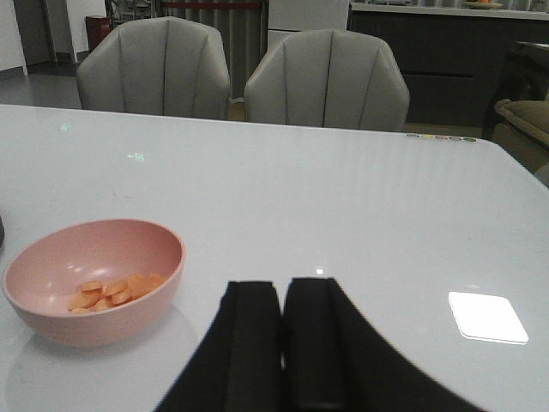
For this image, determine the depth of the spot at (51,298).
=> It's about 340 millimetres away.
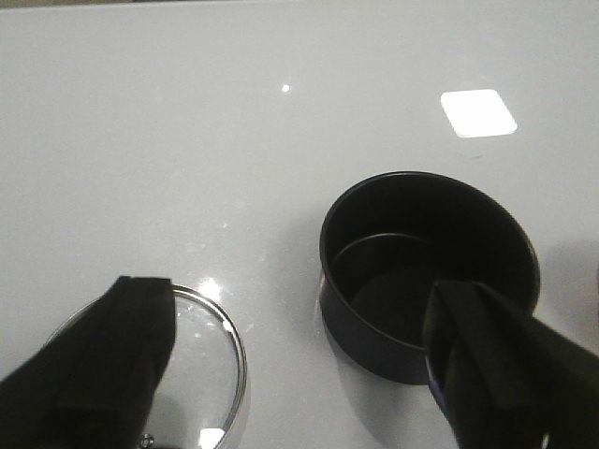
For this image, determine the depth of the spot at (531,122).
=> It's about 597 millimetres away.
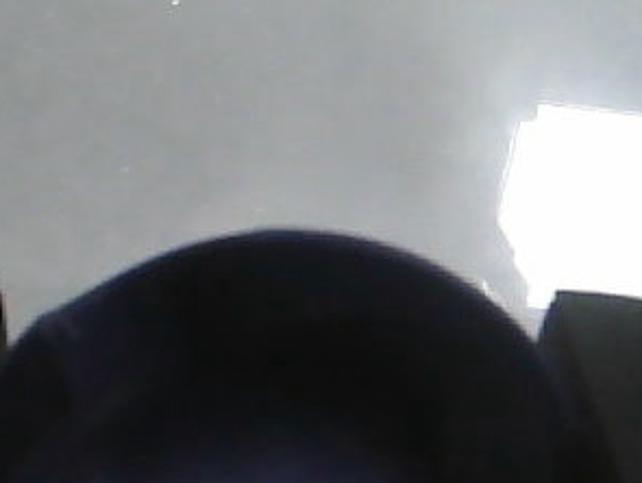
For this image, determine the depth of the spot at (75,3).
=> It's about 144 millimetres away.
